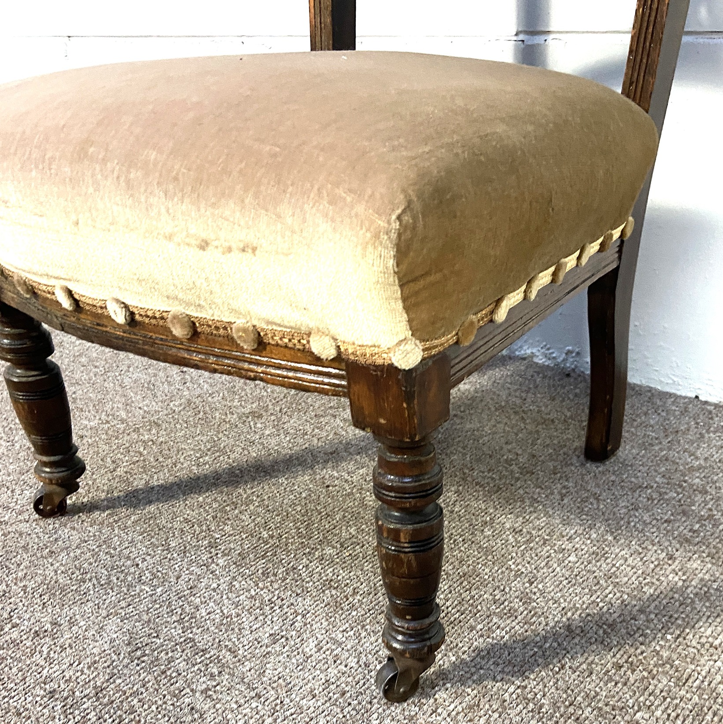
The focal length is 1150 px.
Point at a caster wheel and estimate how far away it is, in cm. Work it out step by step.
Location: (391, 682)
Edge pixels: (380, 668), (406, 699)
Size in the image = √((406 - 380)² + (699 - 668)²) = 40 px
Physical size ≈ 2.8 cm
Distance = focal length × physical size / size in the image = 1150 × 2.8 / 40 = 80.5 cm
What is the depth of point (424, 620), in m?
0.77
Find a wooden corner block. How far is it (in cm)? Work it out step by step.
Location: (400, 398)
Edge pixels: (349, 401), (448, 395)
Size in the image = √((448 - 349)² + (401 - 395)²) = 99 px
Physical size ≈ 5.8 cm
Distance = focal length × physical size / size in the image = 1150 × 5.8 / 99 = 67.4 cm
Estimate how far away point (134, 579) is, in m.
0.91
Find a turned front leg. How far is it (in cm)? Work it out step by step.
Location: (407, 507)
Edge pixels: (401, 371), (410, 695)
Size in the image = √((410 - 401)² + (695 - 371)²) = 324 px
Physical size ≈ 20.3 cm
Distance = focal length × physical size / size in the image = 1150 × 20.3 / 324 = 72.1 cm
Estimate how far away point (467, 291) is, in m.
0.67
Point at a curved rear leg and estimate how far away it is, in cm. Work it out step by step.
Location: (608, 362)
Edge pixels: (602, 459), (616, 266)
Size in the image = √((616 - 602)² + (459 - 266)²) = 194 px
Physical size ≈ 16.9 cm
Distance = focal length × physical size / size in the image = 1150 × 16.9 / 194 = 100.2 cm
